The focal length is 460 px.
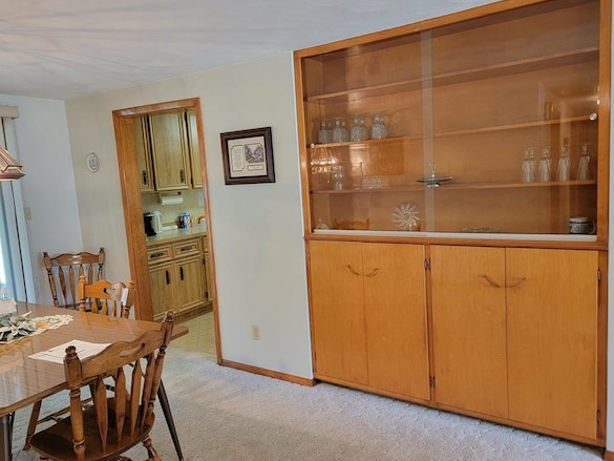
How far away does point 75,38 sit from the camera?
2433 millimetres

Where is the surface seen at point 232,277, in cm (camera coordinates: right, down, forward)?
(-58, 37, 357)

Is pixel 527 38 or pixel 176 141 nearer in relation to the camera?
pixel 527 38

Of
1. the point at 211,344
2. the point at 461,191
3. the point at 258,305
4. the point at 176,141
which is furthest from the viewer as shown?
the point at 176,141

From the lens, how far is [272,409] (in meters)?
2.98

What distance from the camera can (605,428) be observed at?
2282mm

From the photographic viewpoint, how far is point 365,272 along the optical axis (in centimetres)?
296

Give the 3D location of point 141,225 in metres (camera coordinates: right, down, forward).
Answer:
(-1.49, -0.05, 4.15)

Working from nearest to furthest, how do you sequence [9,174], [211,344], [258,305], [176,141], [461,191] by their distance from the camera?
[9,174] → [461,191] → [258,305] → [211,344] → [176,141]

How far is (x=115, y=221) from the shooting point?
13.5 feet

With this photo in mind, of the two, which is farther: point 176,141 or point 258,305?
point 176,141

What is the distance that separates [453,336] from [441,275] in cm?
36

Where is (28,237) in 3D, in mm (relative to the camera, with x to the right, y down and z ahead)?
(-2424, 63, 4025)

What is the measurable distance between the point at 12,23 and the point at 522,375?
10.2ft

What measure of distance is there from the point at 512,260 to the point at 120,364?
6.43 ft

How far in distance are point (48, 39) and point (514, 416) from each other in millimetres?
3231

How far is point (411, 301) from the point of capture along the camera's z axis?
2799 millimetres

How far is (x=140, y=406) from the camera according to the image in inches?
78.7

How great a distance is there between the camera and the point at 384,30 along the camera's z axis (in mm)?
2667

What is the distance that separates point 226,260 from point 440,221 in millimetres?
1677

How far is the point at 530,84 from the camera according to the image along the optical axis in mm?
2473

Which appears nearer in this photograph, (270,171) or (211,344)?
(270,171)

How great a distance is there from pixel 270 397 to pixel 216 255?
1.15 m
